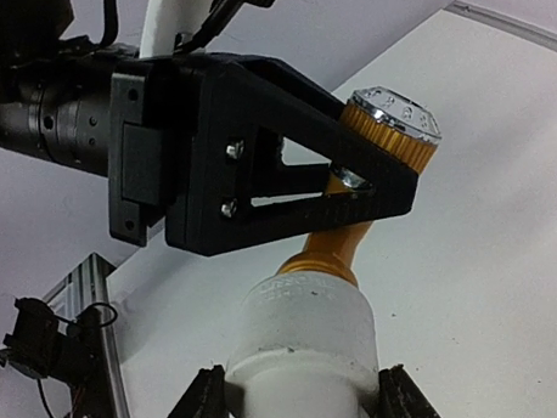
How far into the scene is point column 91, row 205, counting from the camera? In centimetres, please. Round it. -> Approximately 60 centimetres.
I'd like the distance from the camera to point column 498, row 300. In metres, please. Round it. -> 0.32 metres, roughly.
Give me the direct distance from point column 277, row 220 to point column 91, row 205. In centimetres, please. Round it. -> Approximately 53 centimetres.
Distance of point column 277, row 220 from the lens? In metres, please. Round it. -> About 0.15 metres.
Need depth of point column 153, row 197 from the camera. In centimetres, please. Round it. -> It's about 14 centimetres away.
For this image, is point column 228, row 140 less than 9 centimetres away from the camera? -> no
